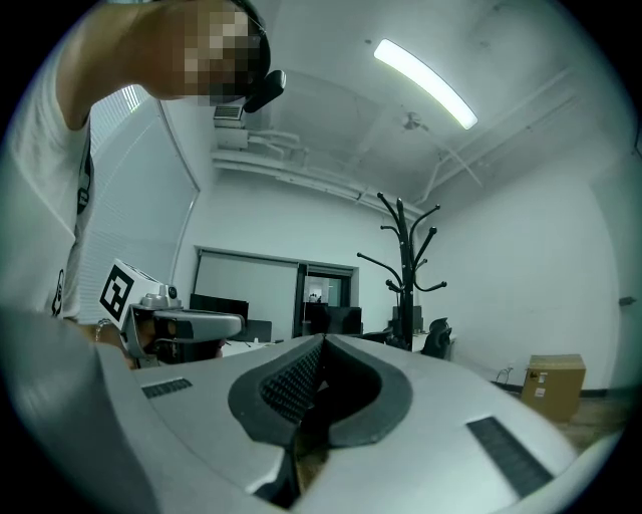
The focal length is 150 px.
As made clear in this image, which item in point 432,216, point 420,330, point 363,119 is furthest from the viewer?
point 432,216

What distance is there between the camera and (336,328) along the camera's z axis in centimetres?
171.7

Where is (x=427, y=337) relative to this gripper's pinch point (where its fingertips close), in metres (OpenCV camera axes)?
(1.156, 0.861, 1.262)

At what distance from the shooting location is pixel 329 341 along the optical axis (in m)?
0.10

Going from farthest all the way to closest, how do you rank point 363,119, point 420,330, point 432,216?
point 432,216, point 420,330, point 363,119

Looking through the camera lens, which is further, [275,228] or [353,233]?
[353,233]

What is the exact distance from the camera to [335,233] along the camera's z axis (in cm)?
226.5

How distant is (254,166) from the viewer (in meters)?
1.77

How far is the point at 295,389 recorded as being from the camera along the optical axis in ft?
0.22

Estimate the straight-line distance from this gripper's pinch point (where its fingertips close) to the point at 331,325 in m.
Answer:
1.79

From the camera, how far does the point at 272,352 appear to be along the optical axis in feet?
0.25

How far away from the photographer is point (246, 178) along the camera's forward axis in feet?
6.54

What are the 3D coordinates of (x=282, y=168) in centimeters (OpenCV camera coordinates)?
(-55.3, -115.1, 179.2)

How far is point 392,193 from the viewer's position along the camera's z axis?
113.52 inches

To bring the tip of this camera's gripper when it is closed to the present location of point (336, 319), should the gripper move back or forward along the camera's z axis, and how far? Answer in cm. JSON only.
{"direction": "forward", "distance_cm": 163.4}

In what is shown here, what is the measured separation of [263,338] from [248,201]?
70.96 inches

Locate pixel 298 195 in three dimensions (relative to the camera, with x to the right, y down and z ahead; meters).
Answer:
(-0.397, -0.924, 2.205)

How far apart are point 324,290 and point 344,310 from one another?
0.58 meters

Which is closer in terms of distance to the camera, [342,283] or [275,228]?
[275,228]

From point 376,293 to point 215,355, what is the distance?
93.92 inches

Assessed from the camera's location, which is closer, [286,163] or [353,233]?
[286,163]

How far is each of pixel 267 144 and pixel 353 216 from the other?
5.522 feet

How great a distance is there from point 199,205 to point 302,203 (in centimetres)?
142.2

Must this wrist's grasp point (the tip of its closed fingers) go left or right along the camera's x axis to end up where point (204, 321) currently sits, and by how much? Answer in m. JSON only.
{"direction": "left", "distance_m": 0.127}

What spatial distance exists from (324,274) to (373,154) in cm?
221.0

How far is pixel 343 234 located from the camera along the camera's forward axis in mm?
2310

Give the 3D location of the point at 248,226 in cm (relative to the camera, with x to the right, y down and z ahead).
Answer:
(-101.2, -38.9, 186.9)
